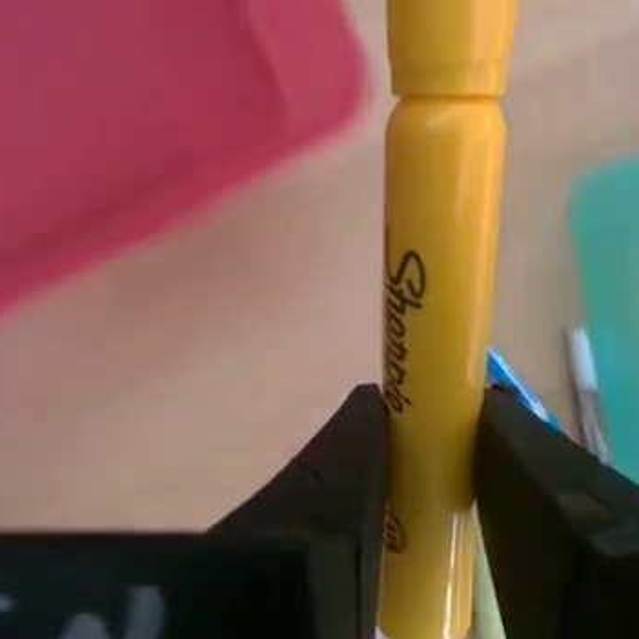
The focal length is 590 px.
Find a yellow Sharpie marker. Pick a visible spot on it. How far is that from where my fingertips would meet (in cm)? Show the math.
Where the fingertips would meet: pixel (422, 425), depth ≈ 10.9 cm
Yellow Sharpie marker: pixel (450, 35), depth ≈ 7.4 cm
Ahead = object depth - fingertip depth = 7.4 - 10.9 = -3.5 cm
Right of the fingertips ≈ 0.0 cm
Down from the fingertips ≈ -5.5 cm
Total distance = √(ahead² + right² + down²) = √((-3.5)² + 0.0² + (-5.5)²) = 6.5 cm
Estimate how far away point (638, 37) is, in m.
0.264
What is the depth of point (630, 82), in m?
0.267
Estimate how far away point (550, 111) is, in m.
0.258
